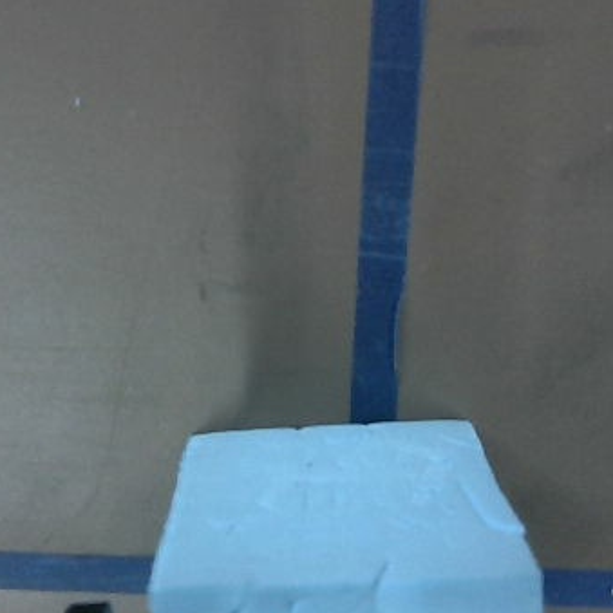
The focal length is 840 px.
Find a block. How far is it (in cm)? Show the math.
Position in the image: (348, 586)
Edge pixels: (150, 584), (541, 584)
Apparent span = 541 - 150 = 391 px
True span ~ 5.9 cm
Distance from the camera = focal length * true span / apparent span = 840 * 5.9 / 391 = 12.7 cm
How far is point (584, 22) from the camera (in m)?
0.157
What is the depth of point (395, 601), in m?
0.126
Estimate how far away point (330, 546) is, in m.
0.134
